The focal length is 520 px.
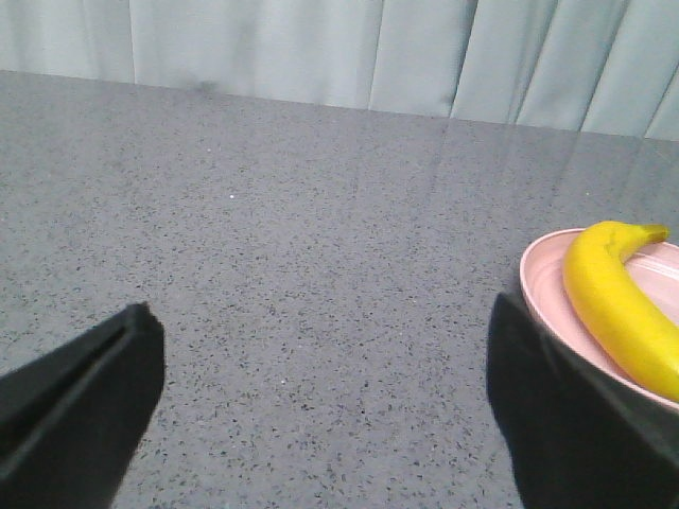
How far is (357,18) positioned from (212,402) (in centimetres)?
52.1

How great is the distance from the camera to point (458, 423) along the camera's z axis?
0.981ft

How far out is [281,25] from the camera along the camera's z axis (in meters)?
0.665

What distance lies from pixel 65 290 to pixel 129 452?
12.11 inches

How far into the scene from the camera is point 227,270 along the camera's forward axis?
15.48 inches

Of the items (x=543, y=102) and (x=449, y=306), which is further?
(x=543, y=102)

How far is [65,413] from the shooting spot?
7.2cm

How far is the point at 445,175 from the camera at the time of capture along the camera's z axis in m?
0.576

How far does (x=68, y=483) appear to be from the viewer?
0.240 ft

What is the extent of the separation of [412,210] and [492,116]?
303 millimetres

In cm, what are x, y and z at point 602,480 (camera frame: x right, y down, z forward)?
(3.7, 3.5, 7.3)

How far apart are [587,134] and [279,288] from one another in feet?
1.834

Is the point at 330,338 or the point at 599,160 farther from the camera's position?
the point at 599,160

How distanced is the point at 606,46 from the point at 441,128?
0.239 metres

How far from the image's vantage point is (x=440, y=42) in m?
0.672

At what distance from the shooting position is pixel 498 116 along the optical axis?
73.0 centimetres

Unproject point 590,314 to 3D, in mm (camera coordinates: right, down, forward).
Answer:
(171, 57, 359)

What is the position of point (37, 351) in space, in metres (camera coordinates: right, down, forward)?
(-0.180, 0.072, 0.311)

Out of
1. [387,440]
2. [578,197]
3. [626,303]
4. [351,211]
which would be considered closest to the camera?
[387,440]

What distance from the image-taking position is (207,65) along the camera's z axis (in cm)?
69.3

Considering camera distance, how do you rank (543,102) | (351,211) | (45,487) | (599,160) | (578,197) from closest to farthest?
(45,487) < (351,211) < (578,197) < (599,160) < (543,102)

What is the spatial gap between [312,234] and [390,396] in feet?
0.574

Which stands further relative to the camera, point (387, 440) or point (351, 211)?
point (351, 211)
